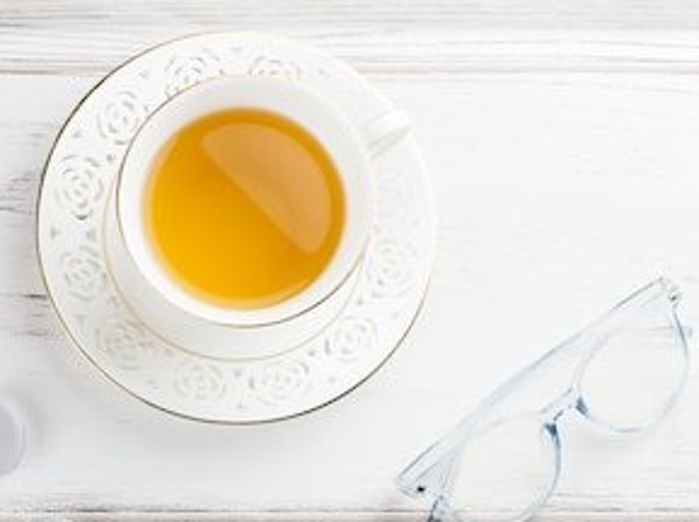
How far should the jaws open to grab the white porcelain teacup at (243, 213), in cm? 10.2
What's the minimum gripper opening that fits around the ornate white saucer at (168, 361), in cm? 16.4
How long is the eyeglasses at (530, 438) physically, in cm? 13.6
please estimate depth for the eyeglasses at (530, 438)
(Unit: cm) 90.5
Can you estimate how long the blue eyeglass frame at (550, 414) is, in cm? 14.1
